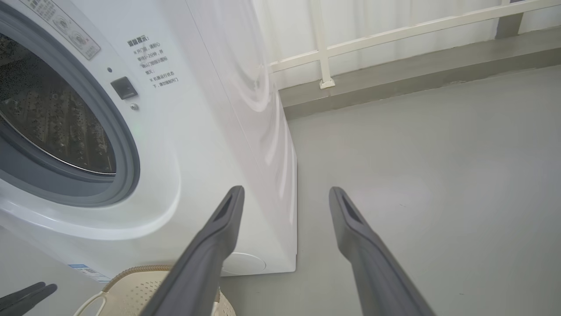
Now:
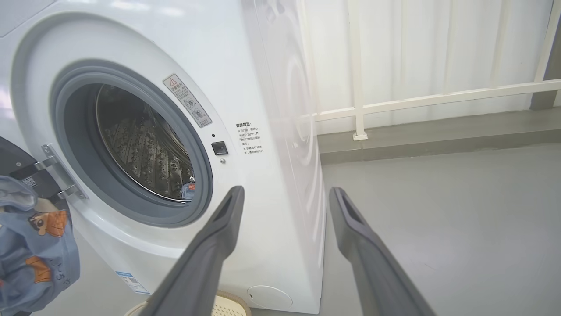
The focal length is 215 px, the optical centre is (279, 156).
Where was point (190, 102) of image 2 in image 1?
[62, 23]
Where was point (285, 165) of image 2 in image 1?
[218, 101]
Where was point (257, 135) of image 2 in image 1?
[163, 55]
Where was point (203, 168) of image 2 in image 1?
[114, 123]
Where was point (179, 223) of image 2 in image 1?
[114, 199]
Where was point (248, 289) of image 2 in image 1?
hidden
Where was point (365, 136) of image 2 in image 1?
[332, 82]
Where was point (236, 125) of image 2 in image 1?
[129, 44]
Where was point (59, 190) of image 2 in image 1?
out of view
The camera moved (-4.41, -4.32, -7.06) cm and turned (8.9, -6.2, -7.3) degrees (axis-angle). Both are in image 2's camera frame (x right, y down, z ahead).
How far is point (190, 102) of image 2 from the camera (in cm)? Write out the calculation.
Same point in image 1: (62, 23)
Lens distortion: too large to triangulate
Depth by eye ≈ 30.3 cm
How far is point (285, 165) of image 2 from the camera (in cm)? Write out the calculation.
Same point in image 1: (218, 101)
Lens distortion: small
Without the rotation = (218, 101) rotated by (-8.9, 6.2, 7.3) degrees = (249, 131)
Disparity in x = 249 − 285 = -36 px
Pixels from centre = 249 − 279 = -30 px
Depth = (focal length × move right − pixels from centre × move ahead) ÷ disparity = (215 × (-4.41) − (-30) × (-7.06)) ÷ (-36) = (-948.15 − 211.8) ÷ (-36) = -1159.95 ÷ (-36) = 32.2 cm
